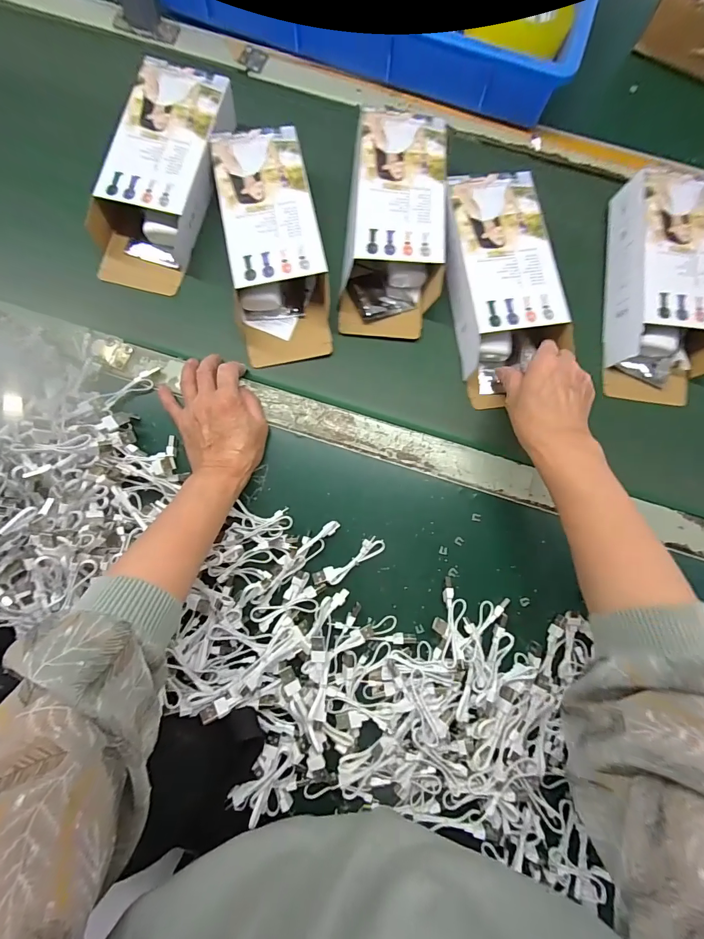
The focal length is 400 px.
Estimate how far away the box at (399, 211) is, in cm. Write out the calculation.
Edge pixels: (407, 111), (384, 339)
Actual span ≈ 26.5 cm
Span in the image = √((407 - 384)² + (339 - 111)²) = 229 px
Depth = focal length × actual span / span in the image = 400 × 26.5 / 229 = 46.3 cm
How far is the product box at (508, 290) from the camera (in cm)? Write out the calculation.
Edge pixels: (463, 175), (502, 405)
Actual span ≈ 26.2 cm
Span in the image = √((502 - 463)² + (405 - 175)²) = 233 px
Depth = focal length × actual span / span in the image = 400 × 26.2 / 233 = 45.0 cm
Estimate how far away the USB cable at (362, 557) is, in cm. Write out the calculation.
Edge pixels: (314, 585), (383, 540)
Actual span ≈ 8.2 cm
Span in the image = √((383 - 314)² + (585 - 540)²) = 82 px
Depth = focal length × actual span / span in the image = 400 × 8.2 / 82 = 40.0 cm
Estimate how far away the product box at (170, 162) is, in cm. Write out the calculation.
Edge pixels: (193, 67), (120, 286)
Actual span ≈ 26.6 cm
Span in the image = √((193 - 120)² + (286 - 67)²) = 231 px
Depth = focal length × actual span / span in the image = 400 × 26.6 / 231 = 46.1 cm
